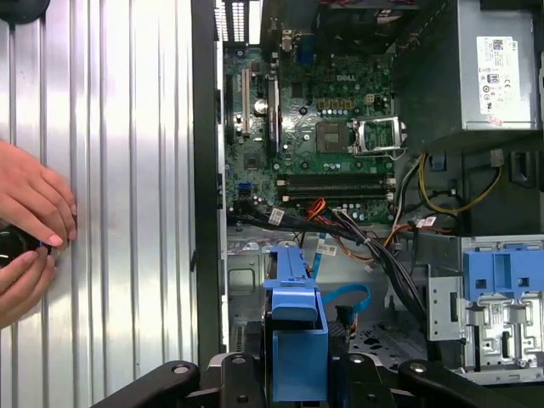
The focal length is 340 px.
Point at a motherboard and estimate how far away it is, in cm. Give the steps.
Location: (297, 161)
Endpoints: (307, 208), (311, 59)
Size in pixels = sqrt((311 - 307)**2 + (208 - 59)**2) = 149 px
Actual size ~ 20.5 cm
Distance = focal length * actual size / size in pixels = 340 * 20.5 / 149 = 46.8 cm
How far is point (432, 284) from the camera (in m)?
0.320
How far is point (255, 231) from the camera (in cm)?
45.8
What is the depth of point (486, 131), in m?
0.334
